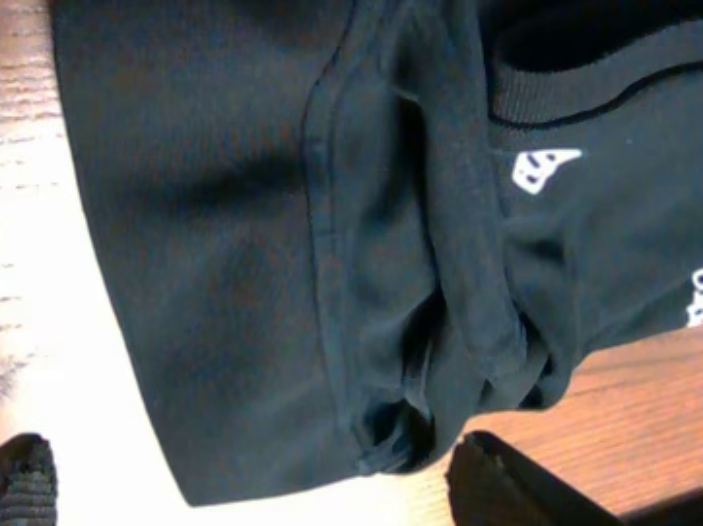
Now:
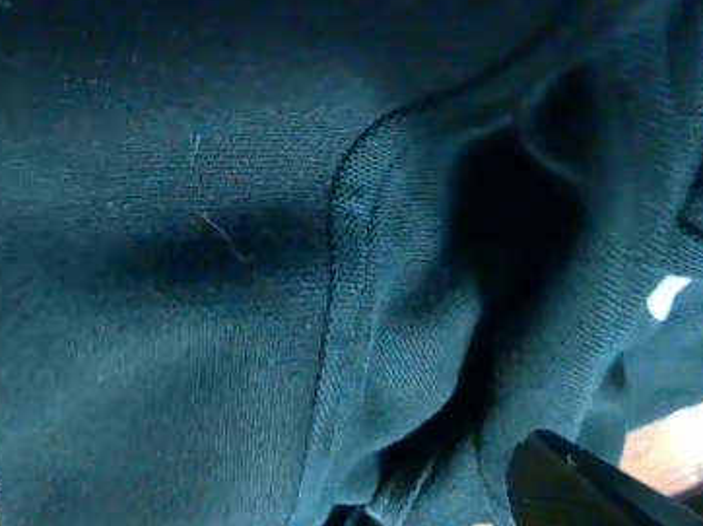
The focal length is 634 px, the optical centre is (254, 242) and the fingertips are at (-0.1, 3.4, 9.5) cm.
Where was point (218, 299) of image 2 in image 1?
[241, 217]
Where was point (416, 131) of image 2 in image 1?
[333, 92]
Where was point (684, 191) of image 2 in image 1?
[490, 101]
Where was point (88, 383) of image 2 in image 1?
[174, 279]
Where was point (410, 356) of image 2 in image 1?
[382, 245]
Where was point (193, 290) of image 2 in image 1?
[226, 206]
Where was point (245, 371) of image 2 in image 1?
[266, 256]
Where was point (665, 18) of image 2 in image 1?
[437, 7]
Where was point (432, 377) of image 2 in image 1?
[403, 262]
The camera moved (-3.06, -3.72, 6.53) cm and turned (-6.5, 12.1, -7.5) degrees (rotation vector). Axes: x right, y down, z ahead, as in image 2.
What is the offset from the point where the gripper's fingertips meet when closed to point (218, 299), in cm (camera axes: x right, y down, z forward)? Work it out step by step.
Match in image 1: (241, 217)
Lens distortion: small
With the camera's turn undone = (241, 217) rotated by (6.5, -12.1, 7.5) degrees = (112, 132)
Disparity in y = 132 − 299 = -167 px
Pixels from centre = 132 − 242 = -110 px
Depth = (focal length × move down − pixels from centre × move ahead) ÷ disparity = (634 × (-3.72) − (-110) × 6.53) ÷ (-167) = (-2358.48 − (-718.3)) ÷ (-167) = -1640.18 ÷ (-167) = 9.8 cm
Right of the camera = (x − centre x) × depth ÷ focal length = (218 − 254) × 9.8 ÷ 634 = -0.6 cm
Down from the camera = (y − centre y) × depth ÷ focal length = (299 − 242) × 9.8 ÷ 634 = 0.9 cm
From the fingertips = (right, down, depth) − fingertips = (-0.6, 0.9, 9.8) − (-0.1, 3.4, 9.5) = (-0.5, -2.5, 0.3) cm
Between the fingers? no
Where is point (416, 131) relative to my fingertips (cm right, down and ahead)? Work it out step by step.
Match in image 1: (333, 92)
Lens distortion: small
With the camera's turn undone = (333, 92) rotated by (6.5, -12.1, 7.5) degrees = (223, 18)
Disparity in x = 223 − 416 = -193 px
Pixels from centre = 223 − 254 = -31 px
Depth = (focal length × move right − pixels from centre × move ahead) ÷ disparity = (634 × (-3.06) − (-31) × 6.53) ÷ (-193) = (-1940.04 − (-202.43)) ÷ (-193) = -1737.61 ÷ (-193) = 9.0 cm
Right of the camera = (x − centre x) × depth ÷ focal length = (416 − 254) × 9.0 ÷ 634 = 2.3 cm
Down from the camera = (y − centre y) × depth ÷ focal length = (131 − 242) × 9.0 ÷ 634 = -1.6 cm
From the fingertips = (right, down, depth) − fingertips = (2.3, -1.6, 9.0) − (-0.1, 3.4, 9.5) = (2.4, -5.0, -0.5) cm
Between the fingers? no
